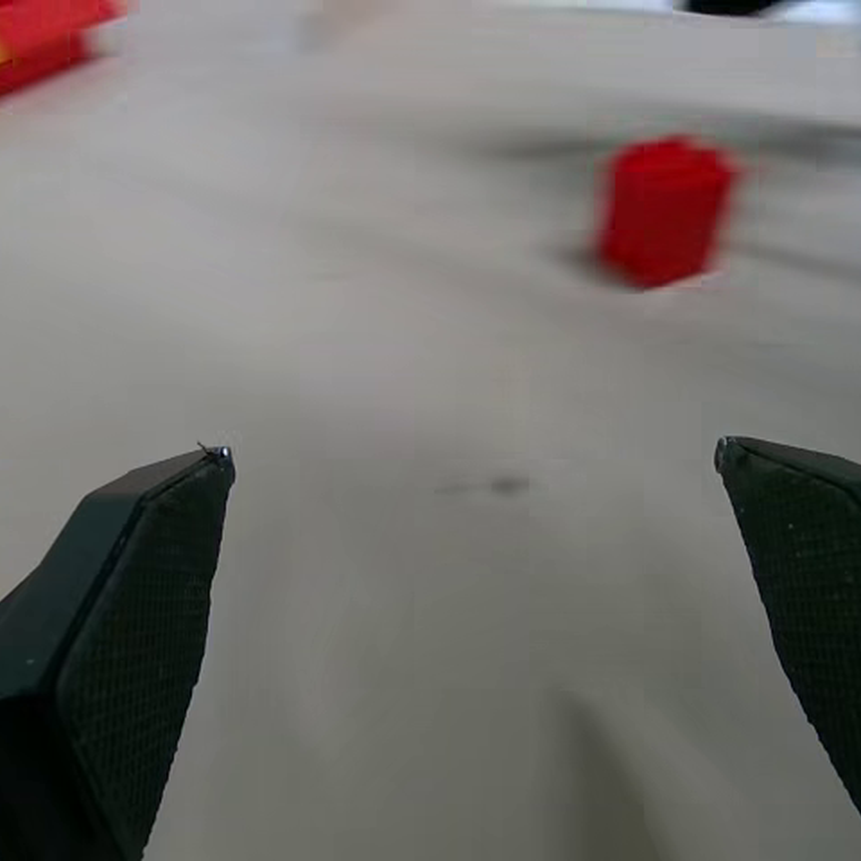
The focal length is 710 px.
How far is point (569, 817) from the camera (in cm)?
11.3
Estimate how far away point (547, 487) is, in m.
0.170
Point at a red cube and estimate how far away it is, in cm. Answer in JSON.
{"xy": [664, 210], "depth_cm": 21.8}
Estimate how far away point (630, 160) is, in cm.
22.4
